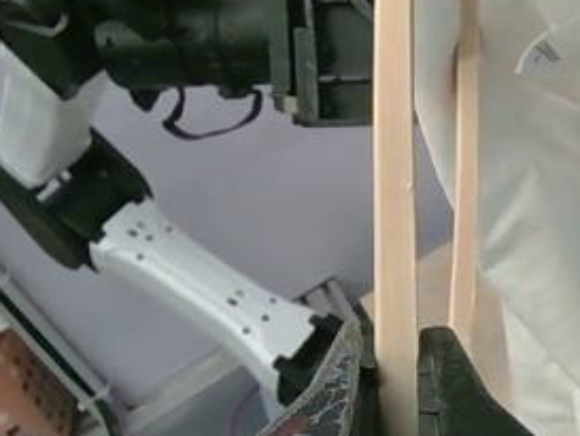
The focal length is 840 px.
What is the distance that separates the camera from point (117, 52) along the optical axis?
0.474 metres

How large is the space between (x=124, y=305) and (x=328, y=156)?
0.915 feet

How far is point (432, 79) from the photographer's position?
0.223 metres

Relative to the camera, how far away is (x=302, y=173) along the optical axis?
37.41 inches

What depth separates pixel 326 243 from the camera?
995 millimetres

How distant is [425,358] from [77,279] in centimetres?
85.2

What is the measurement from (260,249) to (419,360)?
865mm

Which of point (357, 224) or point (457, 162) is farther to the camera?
point (357, 224)

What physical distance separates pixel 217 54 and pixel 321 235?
1.811 ft

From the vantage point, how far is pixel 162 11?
458 millimetres

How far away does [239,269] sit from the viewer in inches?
38.88

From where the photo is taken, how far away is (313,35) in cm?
41.1

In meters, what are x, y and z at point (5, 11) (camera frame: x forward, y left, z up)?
(0.512, 0.162, 0.119)

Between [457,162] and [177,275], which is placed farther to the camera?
[177,275]

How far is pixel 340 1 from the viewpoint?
40.9cm

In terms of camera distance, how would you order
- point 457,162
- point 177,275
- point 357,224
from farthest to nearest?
1. point 357,224
2. point 177,275
3. point 457,162

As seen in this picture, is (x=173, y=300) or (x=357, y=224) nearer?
(x=173, y=300)

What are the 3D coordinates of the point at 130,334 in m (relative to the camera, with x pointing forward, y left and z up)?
(0.977, 0.175, -0.132)

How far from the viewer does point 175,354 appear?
39.35 inches

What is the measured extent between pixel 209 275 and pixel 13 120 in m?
0.186

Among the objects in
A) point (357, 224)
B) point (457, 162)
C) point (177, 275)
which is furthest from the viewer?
point (357, 224)

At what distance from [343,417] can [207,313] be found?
1.925 ft

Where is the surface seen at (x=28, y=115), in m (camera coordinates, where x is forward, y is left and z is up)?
(0.628, 0.182, 0.072)
